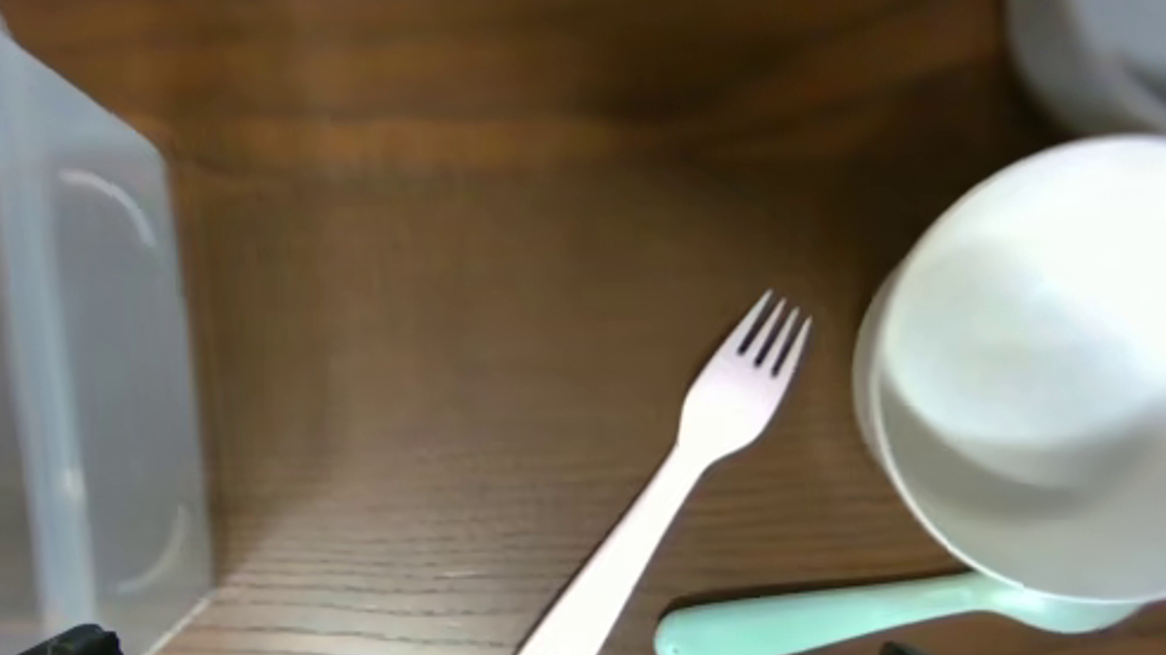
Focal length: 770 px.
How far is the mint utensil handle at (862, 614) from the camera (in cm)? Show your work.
True span ≈ 10.6 cm
Opposite edges: (655, 647), (986, 596)
Span in pixels = sqrt((986 - 655)^2 + (647 - 596)^2) = 335 px
Distance = focal length * true span / span in pixels = 770 * 10.6 / 335 = 24.4 cm
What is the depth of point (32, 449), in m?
0.27
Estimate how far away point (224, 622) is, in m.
0.27
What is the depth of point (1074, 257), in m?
0.23
